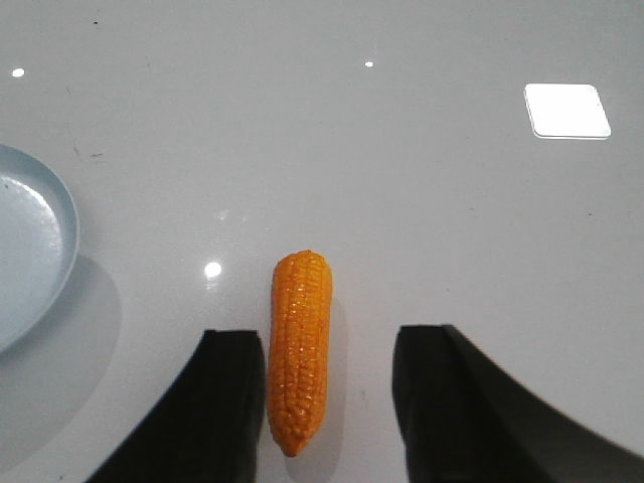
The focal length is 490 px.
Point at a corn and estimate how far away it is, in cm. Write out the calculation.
Pixel: (303, 286)
Endpoints: (293, 456), (304, 250)
Apparent span = √((304 - 293)² + (456 - 250)²) = 206 px
Physical span ≈ 13.6 cm
Distance = focal length · physical span / apparent span = 490 · 13.6 / 206 = 32.3 cm
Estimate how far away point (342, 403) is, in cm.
34.2
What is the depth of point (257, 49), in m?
0.566
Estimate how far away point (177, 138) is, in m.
0.488
